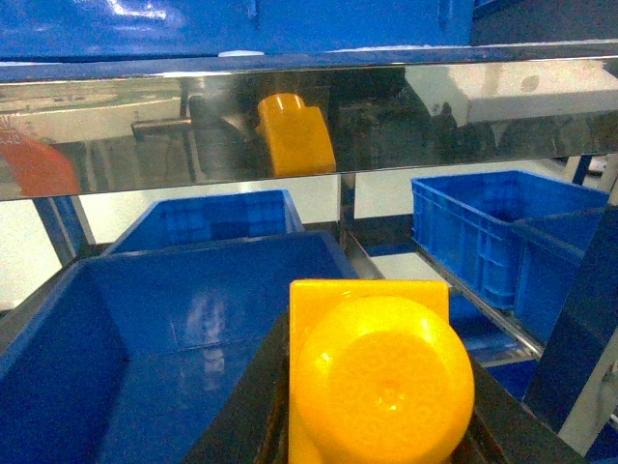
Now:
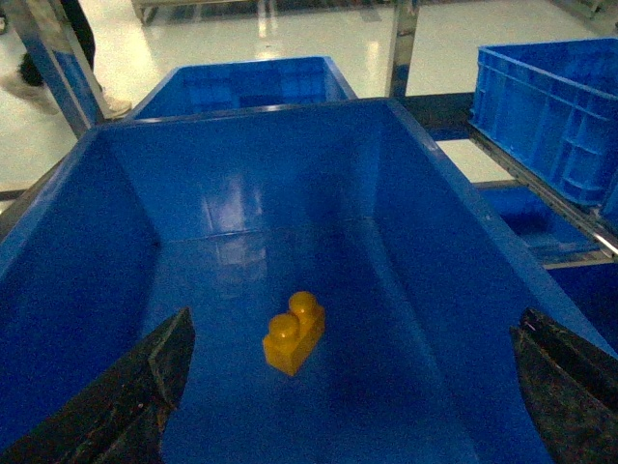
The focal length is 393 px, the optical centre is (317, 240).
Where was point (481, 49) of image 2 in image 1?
[413, 181]
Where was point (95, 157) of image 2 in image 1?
[78, 287]
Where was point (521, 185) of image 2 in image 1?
[459, 292]
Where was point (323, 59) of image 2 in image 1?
[281, 192]
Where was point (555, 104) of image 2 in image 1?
[467, 226]
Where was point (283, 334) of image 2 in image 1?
hidden
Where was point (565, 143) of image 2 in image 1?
[479, 257]
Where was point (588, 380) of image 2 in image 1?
on the gripper
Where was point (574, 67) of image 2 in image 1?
[491, 192]
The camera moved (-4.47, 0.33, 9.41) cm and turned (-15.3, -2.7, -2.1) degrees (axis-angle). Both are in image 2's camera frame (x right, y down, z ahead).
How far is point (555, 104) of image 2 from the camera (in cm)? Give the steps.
Same point in image 1: (467, 226)
Lens distortion: small
Without the rotation = (467, 226) rotated by (15.3, 2.7, 2.1) degrees = (499, 122)
Disparity in x = 499 - 555 = -56 px
Pixels from centre = 499 - 317 = 182 px
Depth = (focal length * move right - pixels from centre * move ahead) / disparity = (393 * (-4.47) - 182 * 9.41) / (-56) = (-1756.71 - 1712.62) / (-56) = -3469.33 / (-56) = 62.0 cm
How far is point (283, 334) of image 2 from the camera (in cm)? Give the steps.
Same point in image 1: hidden, so can't triangulate
Estimated depth ~ 34.2 cm
